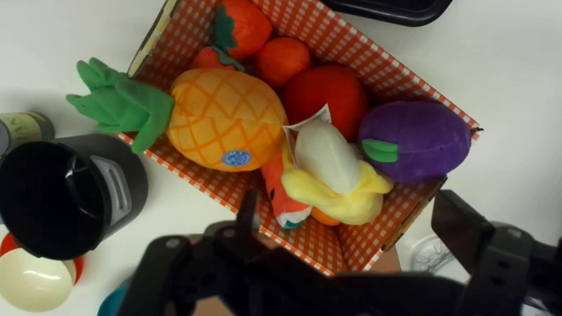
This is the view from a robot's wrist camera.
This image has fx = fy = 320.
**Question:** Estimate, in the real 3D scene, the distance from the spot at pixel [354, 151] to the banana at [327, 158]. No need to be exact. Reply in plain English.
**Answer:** approx 5 cm

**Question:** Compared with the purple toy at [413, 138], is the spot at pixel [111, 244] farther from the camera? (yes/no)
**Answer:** Yes.

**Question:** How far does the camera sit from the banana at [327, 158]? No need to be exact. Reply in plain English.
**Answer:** Roughly 24 cm.

